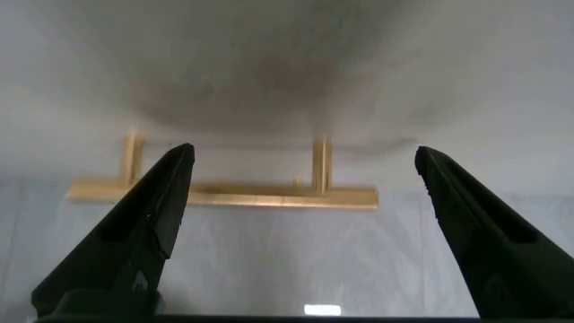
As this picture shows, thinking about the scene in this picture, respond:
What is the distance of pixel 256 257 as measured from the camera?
554mm

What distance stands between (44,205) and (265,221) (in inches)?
17.08

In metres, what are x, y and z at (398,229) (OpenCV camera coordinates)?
(0.213, 0.129, 0.554)

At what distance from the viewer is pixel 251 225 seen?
0.56 metres

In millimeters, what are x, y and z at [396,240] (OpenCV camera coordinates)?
(209, 151, 553)

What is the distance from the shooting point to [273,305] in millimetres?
544

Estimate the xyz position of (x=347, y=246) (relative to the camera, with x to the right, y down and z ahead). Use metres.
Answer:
(0.116, 0.161, 0.552)

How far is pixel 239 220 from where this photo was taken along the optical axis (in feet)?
1.84

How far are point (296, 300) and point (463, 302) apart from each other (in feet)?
1.02

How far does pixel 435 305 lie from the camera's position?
1.789 ft

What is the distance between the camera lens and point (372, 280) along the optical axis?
0.55m

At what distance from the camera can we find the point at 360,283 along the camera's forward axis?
54.7 centimetres

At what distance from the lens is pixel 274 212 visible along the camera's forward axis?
563 mm

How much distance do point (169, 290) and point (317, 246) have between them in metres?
0.29

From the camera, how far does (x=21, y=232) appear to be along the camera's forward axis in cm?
56.5

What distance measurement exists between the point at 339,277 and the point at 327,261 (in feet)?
0.12

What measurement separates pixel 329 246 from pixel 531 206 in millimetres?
392

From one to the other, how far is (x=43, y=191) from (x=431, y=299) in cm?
77.3
